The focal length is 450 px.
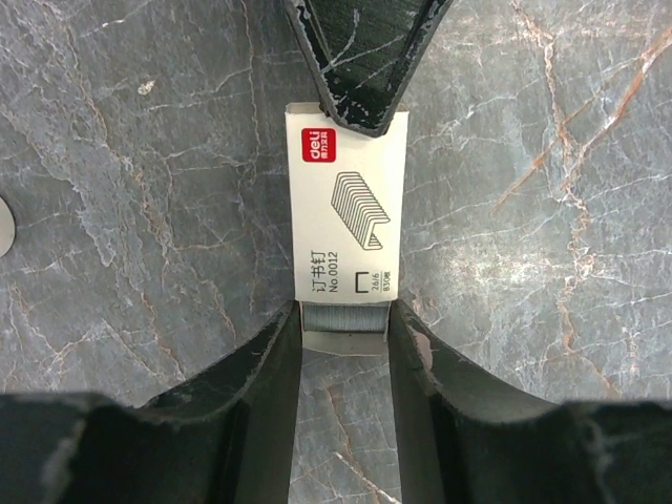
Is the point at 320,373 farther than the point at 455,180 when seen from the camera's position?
Yes

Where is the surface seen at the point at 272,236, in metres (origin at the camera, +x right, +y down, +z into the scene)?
(-0.020, -0.005, 0.148)

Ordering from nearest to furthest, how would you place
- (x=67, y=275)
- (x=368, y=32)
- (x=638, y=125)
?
(x=368, y=32) < (x=638, y=125) < (x=67, y=275)

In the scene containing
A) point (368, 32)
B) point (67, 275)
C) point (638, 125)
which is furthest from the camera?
point (67, 275)

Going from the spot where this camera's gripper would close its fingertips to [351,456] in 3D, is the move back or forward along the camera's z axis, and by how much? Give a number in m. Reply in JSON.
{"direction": "forward", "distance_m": 0.019}

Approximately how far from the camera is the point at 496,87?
130 mm

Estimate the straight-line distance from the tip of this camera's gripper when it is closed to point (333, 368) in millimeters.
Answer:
24

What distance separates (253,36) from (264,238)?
0.061 metres

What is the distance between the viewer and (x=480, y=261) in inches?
5.68

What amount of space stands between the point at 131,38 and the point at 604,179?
14.7 cm

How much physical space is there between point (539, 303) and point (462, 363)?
6.9 centimetres

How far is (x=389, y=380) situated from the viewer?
0.159 meters

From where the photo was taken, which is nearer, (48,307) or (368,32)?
(368,32)

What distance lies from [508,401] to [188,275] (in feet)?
0.377

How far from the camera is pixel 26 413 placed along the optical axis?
0.111ft

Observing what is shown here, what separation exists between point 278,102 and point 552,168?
0.085 meters

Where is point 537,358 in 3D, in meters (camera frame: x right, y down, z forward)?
(0.068, 0.036, 0.151)

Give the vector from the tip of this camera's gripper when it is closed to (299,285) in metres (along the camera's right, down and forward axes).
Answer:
(-0.014, -0.009, -0.014)

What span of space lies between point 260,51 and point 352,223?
5.8 cm

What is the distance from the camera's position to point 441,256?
14.5 cm

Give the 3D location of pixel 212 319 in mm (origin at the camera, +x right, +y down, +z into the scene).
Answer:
(-42, 23, 157)

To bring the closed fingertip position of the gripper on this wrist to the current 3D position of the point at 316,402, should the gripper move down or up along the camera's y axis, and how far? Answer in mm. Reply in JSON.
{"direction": "down", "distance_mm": 35}

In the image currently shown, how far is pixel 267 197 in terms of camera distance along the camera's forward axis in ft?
0.474

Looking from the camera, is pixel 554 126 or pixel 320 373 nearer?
pixel 554 126

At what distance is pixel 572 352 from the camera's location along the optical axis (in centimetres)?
15.0

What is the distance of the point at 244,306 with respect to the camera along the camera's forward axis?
0.155 metres

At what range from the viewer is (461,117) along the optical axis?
0.133 meters
